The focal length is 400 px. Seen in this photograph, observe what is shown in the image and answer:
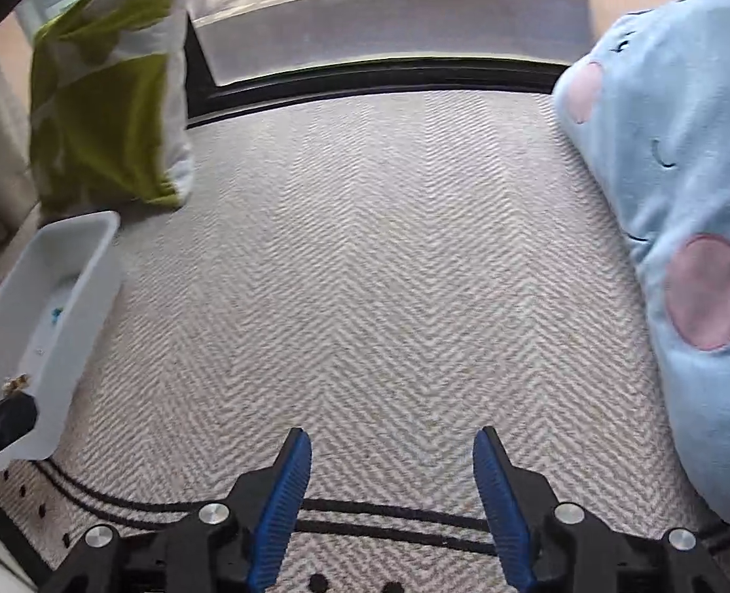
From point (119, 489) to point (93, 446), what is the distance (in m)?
0.056

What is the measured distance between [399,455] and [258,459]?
0.099 m

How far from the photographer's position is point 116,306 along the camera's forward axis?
1.235 ft

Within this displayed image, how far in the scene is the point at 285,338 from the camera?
313 millimetres

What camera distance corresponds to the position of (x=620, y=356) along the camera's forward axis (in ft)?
0.832

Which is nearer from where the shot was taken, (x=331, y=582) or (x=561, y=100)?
(x=331, y=582)

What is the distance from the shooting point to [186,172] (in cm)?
47.3

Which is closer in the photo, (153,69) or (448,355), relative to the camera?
(448,355)

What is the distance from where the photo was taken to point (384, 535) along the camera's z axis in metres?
0.215

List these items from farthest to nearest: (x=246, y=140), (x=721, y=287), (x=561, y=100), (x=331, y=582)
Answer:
(x=246, y=140), (x=561, y=100), (x=331, y=582), (x=721, y=287)

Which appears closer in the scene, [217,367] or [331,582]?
[331,582]

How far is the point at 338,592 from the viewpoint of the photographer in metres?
0.197

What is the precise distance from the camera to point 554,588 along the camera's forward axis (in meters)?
0.054

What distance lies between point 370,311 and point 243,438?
137mm

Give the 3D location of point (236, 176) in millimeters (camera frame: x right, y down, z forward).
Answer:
(-159, -150, 464)

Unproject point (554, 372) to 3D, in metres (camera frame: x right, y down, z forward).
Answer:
(0.134, 0.052, 0.258)

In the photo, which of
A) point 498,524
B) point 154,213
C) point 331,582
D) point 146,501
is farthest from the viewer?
point 154,213

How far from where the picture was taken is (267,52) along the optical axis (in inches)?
21.83

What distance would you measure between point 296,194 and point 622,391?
1.177 feet

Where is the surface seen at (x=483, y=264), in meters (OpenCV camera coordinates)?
(0.098, -0.027, 0.323)

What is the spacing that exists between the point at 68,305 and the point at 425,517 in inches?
13.50

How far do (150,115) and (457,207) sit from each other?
386 millimetres

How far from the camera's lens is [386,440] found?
25.2 cm
